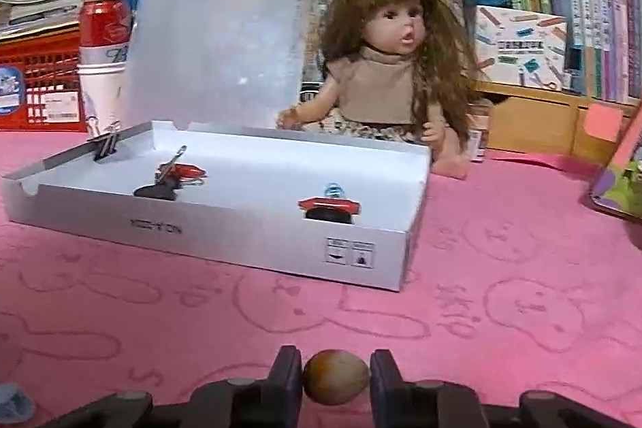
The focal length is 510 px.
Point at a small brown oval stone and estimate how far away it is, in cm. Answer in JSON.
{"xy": [337, 378], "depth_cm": 12.7}
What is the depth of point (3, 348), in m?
0.20
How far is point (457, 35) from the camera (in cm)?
51.9
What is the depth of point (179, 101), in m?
0.57
